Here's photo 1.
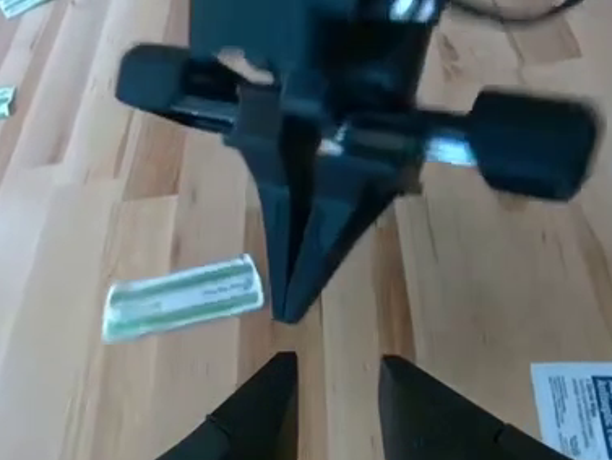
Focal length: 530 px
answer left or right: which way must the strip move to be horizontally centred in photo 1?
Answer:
right
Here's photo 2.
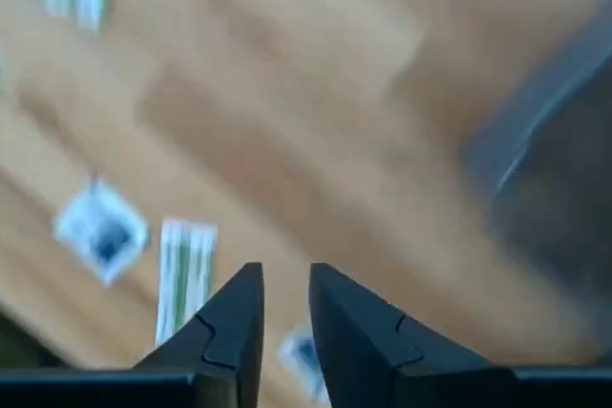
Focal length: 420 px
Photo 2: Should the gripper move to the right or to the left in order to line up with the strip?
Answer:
left
